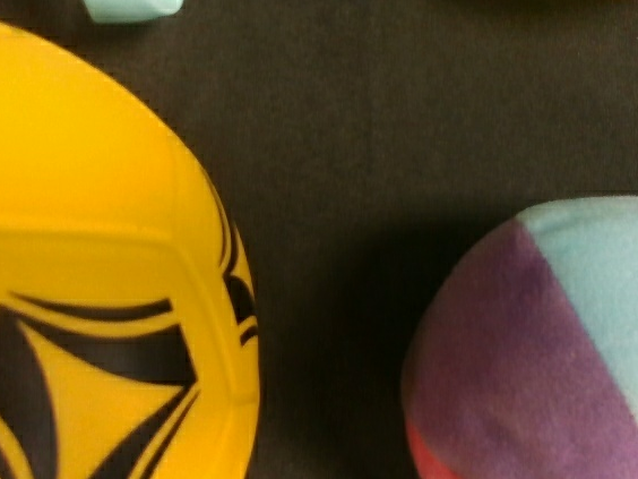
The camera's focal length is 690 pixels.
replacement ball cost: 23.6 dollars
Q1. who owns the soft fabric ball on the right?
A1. can't tell from the photo

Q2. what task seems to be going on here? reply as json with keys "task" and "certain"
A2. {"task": "possibly picking up or sorting balls", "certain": false}

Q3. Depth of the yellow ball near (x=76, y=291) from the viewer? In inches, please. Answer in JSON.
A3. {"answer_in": 4.5}

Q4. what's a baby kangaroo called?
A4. a joey

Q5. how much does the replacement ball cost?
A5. the replacement ball costs 23.6 dollars.

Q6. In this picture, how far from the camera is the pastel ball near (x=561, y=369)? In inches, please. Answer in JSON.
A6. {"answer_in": 5.5}

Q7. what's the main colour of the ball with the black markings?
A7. yellow

